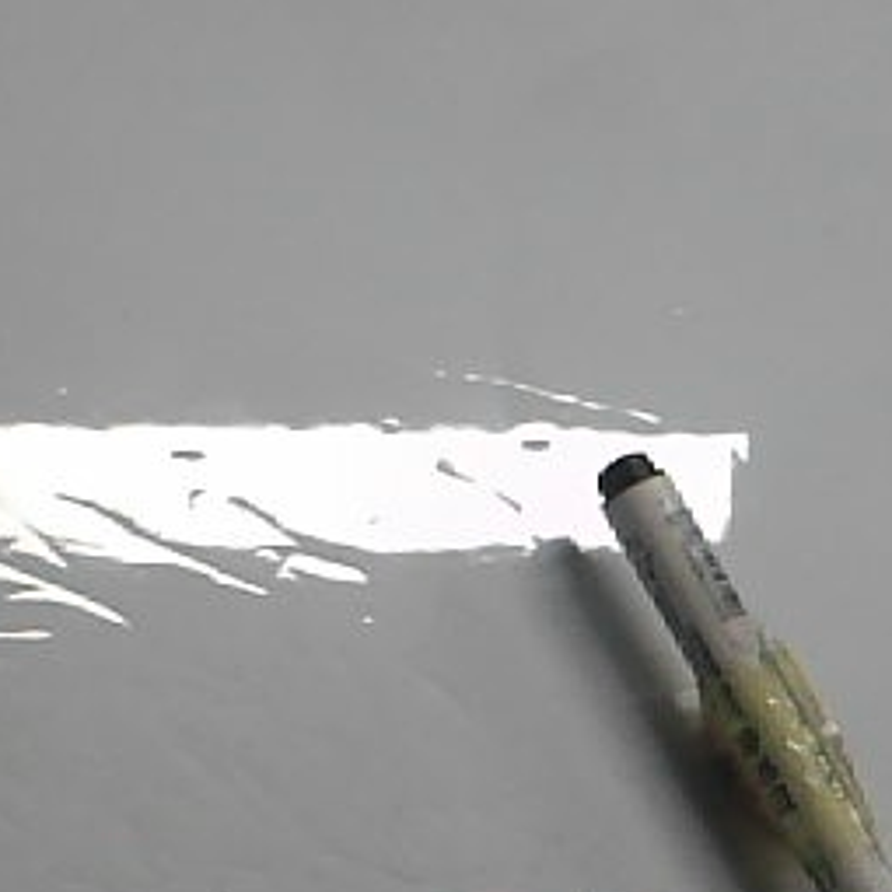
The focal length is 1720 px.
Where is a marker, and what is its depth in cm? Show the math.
Location: (764, 711)
Edges: (743, 776), (831, 719)
Apparent size = sqrt((831 - 743)^2 + (776 - 719)^2) = 105 px
Actual size ≈ 2.1 cm
Distance from the camera = focal length * actual size / apparent size = 1720 * 2.1 / 105 = 34.4 cm
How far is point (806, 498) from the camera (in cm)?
39.0
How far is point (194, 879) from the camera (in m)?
0.306
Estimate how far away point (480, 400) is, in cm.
37.2
